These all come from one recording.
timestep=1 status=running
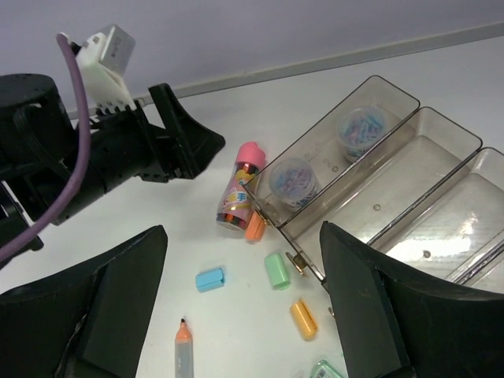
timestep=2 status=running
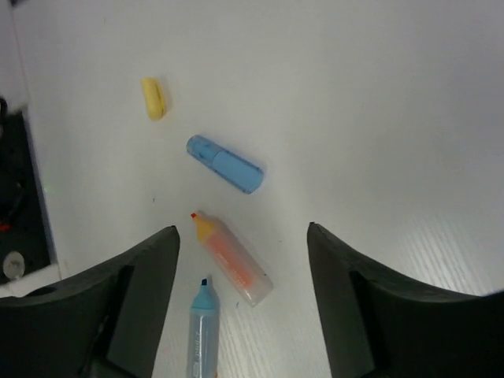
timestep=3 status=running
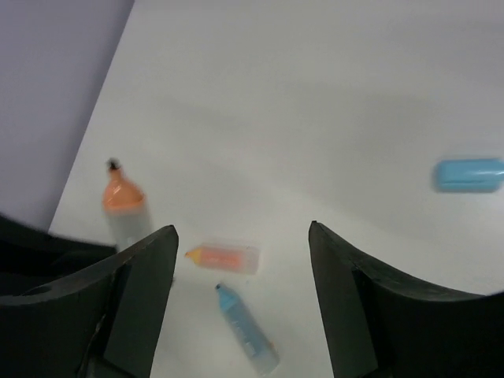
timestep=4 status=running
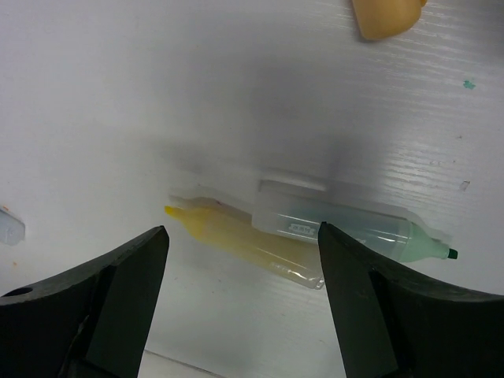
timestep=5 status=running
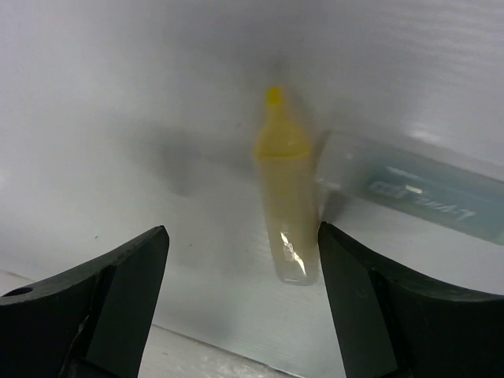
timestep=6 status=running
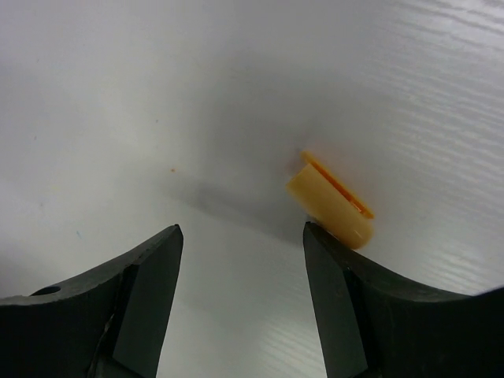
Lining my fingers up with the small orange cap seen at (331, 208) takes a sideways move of 3.9 centimeters to the right.
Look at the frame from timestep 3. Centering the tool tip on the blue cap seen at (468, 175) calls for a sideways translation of 16.6 centimeters to the right.
